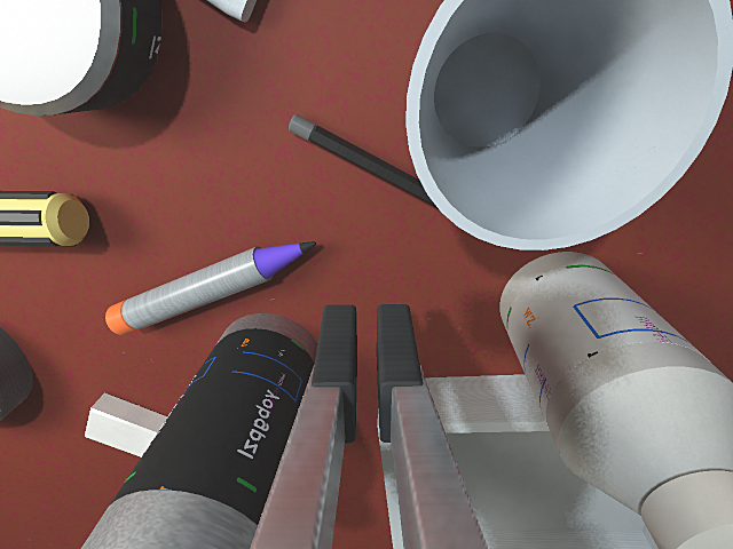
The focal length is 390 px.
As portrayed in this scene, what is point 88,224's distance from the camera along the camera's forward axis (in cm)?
19.6

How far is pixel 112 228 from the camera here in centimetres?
20.2

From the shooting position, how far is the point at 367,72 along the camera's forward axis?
0.16m

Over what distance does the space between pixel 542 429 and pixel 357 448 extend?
12.3 cm

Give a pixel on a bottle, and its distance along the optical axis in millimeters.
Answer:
[217, 445], 143 millimeters

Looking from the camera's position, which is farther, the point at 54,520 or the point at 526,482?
the point at 54,520

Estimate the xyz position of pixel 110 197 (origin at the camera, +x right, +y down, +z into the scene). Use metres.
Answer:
(-0.127, -0.038, 0.195)

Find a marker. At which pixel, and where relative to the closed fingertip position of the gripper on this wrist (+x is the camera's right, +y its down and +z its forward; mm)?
[202,287], offset (-82, -12, 68)

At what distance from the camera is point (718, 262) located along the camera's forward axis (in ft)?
0.62

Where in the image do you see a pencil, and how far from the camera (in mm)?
(359, 157), 170 mm

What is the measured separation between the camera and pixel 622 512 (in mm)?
274

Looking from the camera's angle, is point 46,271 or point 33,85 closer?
point 33,85

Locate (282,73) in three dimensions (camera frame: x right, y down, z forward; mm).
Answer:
(-35, -84, 164)

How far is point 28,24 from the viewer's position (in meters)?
0.13

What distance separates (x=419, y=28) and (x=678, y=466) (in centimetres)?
16.8

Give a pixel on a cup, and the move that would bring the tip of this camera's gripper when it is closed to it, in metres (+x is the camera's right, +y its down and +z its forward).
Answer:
(562,111), offset (0.070, -0.077, 0.013)

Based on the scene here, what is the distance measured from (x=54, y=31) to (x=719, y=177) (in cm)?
26.6

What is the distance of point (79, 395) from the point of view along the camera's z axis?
0.26 meters

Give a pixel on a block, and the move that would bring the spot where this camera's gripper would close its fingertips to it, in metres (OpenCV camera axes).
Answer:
(123,424), offset (-0.154, 0.077, 0.121)

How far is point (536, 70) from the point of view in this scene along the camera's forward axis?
0.505 feet

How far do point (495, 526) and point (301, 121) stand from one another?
30.8cm

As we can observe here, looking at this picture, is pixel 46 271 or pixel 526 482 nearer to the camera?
pixel 46 271
